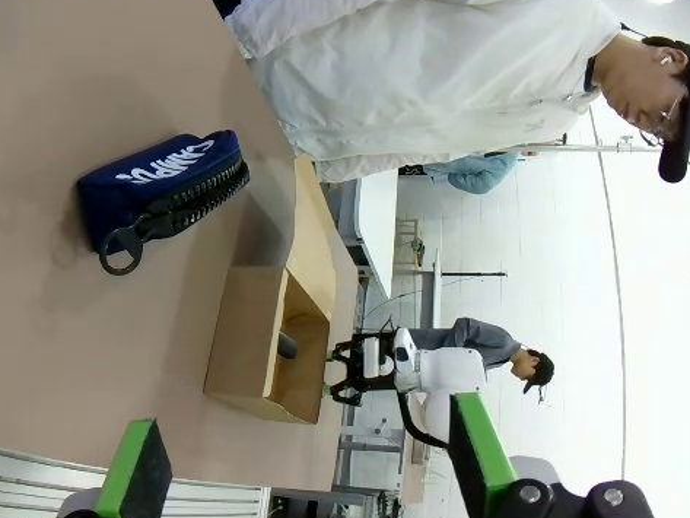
The point at (x=517, y=416) or the point at (x=184, y=60): which one is farther away from the camera? Answer: The point at (x=517, y=416).
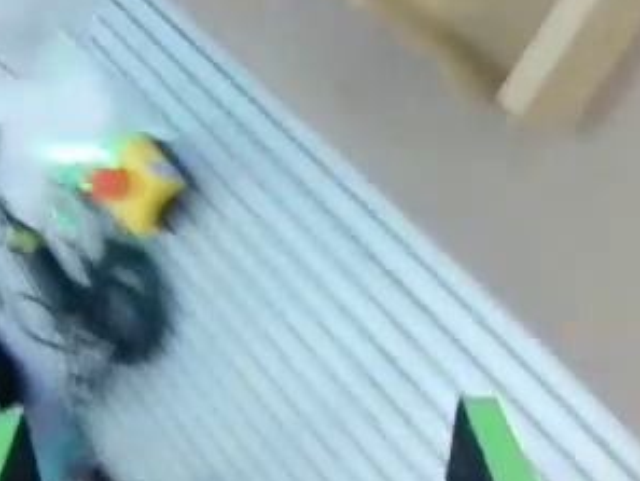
The point at (x=57, y=350) or the point at (x=531, y=227): which one is farther away from the camera? Answer: The point at (x=57, y=350).
